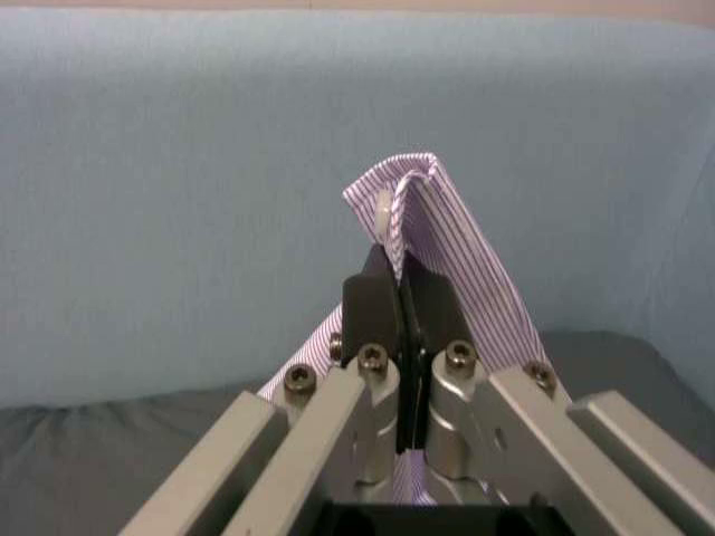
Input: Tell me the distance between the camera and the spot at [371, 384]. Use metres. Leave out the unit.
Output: 0.092
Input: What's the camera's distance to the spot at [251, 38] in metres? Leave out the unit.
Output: 0.407
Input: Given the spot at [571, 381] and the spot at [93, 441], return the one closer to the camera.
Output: spot at [93, 441]
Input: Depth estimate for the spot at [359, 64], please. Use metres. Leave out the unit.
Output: 0.420
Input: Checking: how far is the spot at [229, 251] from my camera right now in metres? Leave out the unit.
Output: 0.488
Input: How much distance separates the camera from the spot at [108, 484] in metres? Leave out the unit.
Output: 0.427
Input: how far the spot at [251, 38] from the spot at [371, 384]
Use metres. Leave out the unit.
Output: 0.401
